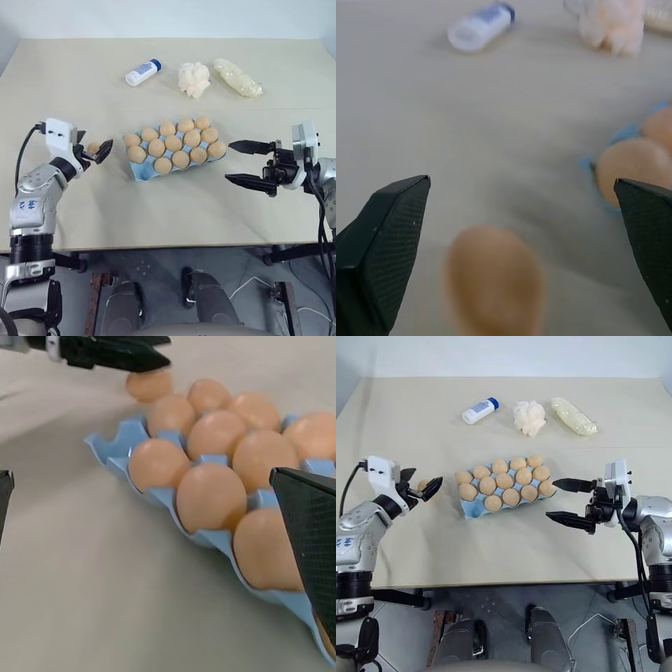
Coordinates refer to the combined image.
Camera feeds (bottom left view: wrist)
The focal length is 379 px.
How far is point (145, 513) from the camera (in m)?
0.28
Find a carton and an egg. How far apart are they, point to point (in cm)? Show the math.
Carton: at (111, 446), depth ≈ 29.7 cm
Egg: at (150, 385), depth ≈ 37.4 cm
Difference in the image plane ≈ 7.1 cm
Depth difference = 37.4 − 29.7 = 7.7 cm
Total distance = √(difference in the image plane² + depth difference²) = √(7.1² + 7.7²) = 10.5 cm
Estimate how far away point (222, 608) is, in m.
0.21
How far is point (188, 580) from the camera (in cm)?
22.6
